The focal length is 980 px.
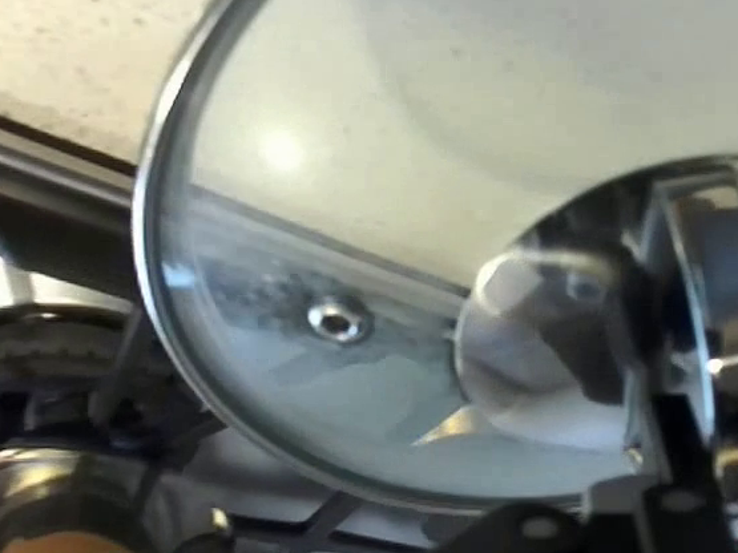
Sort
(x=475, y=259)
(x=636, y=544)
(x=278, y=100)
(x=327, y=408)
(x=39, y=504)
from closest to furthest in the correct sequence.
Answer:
(x=636, y=544) < (x=278, y=100) < (x=475, y=259) < (x=327, y=408) < (x=39, y=504)

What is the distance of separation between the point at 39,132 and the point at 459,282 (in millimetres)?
204

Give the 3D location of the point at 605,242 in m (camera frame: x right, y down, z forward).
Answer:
(0.044, -0.007, 0.179)

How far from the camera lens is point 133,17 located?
12.57 inches

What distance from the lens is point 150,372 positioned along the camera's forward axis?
395 mm

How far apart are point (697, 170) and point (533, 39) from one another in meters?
0.041

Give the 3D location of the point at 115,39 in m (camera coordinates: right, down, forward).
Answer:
(-0.075, -0.072, 0.323)

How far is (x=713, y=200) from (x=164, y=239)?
9.4 cm

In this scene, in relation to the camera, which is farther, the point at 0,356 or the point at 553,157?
the point at 0,356

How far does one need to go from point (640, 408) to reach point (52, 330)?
29.4cm

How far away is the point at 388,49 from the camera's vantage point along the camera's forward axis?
0.157 metres

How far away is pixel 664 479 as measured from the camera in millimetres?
135

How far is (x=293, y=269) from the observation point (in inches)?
7.31

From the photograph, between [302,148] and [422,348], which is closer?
[302,148]

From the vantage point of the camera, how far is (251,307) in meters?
0.190

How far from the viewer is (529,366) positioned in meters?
0.196

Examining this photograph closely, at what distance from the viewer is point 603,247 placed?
0.179m

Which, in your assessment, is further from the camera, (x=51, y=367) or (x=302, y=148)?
(x=51, y=367)

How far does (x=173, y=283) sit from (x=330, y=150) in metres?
0.039

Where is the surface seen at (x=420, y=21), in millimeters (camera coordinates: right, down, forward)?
(8, -39, 154)

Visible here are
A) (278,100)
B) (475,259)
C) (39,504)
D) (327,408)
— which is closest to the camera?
(278,100)

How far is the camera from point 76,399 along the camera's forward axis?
1.333 ft

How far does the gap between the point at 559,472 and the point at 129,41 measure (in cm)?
19.4
